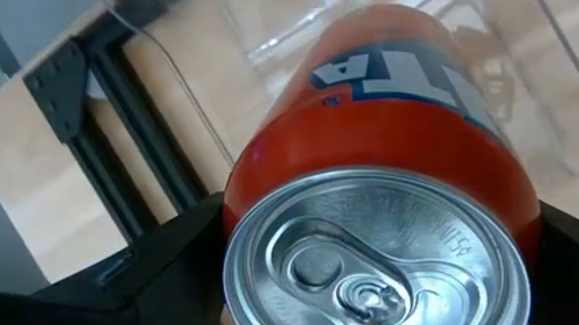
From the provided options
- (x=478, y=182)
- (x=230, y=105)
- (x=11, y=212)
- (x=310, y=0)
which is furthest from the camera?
(x=11, y=212)

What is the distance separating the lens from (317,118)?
0.077 meters

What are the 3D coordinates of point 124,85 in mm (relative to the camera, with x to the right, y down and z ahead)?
(-120, -57, 326)

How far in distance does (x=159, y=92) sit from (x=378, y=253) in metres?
0.294

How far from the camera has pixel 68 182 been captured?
0.382m

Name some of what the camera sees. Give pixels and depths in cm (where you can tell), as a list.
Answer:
- red soda can (384, 122): 7.3 cm
- clear bin (488, 11)

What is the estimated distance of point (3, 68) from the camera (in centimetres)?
131.3

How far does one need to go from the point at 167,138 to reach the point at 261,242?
0.895ft

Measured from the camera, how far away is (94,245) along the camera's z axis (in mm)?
391

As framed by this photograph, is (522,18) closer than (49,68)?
Yes

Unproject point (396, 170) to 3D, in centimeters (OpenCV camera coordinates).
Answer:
(1.7, 0.1, 6.8)

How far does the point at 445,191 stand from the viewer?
0.222 feet

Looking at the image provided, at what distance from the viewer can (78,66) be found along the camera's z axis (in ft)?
1.064

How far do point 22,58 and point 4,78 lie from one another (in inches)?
3.77

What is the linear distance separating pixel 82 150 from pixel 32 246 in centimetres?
12.9

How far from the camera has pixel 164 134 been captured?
0.335 metres

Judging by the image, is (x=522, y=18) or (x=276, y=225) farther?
(x=522, y=18)

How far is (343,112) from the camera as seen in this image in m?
0.076
